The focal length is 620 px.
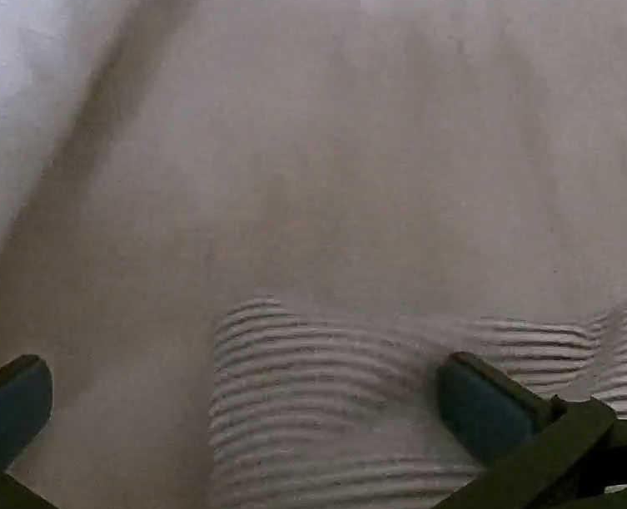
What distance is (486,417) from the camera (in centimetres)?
11.8

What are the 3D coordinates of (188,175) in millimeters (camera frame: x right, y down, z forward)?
(-40, -25, 199)

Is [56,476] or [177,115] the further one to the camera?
[177,115]

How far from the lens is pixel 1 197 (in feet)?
0.39

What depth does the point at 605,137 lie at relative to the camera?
0.32 meters

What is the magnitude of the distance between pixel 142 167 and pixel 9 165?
7.6 cm

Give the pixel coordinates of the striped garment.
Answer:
[373,385]

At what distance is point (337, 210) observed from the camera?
0.22 meters

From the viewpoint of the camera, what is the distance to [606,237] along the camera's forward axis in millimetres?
271

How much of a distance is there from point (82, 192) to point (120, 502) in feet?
0.30

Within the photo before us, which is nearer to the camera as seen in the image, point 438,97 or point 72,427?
point 72,427

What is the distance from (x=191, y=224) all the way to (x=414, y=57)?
152mm

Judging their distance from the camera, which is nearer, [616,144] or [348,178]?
[348,178]

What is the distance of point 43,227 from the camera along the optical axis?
17.0 centimetres

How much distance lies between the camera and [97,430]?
147 mm

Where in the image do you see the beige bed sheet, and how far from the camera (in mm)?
(407, 120), 257 mm

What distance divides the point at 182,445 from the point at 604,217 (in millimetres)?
224

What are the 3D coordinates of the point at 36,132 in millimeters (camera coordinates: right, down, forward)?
(-61, -27, 128)

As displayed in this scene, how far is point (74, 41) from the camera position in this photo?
0.14 meters
